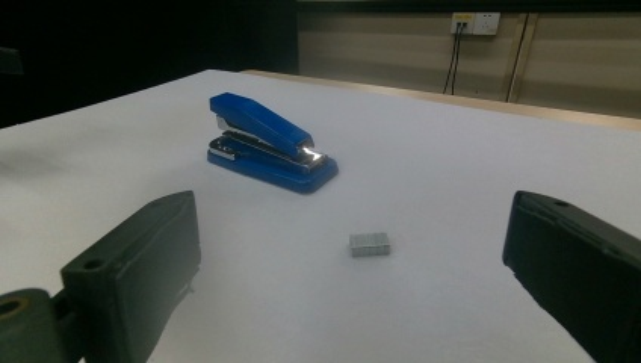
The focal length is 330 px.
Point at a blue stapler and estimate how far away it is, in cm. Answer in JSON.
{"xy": [260, 148], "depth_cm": 29.6}
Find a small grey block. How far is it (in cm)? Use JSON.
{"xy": [368, 244], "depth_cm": 21.0}
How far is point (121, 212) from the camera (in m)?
0.262
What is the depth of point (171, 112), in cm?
46.6
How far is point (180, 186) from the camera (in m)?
0.290
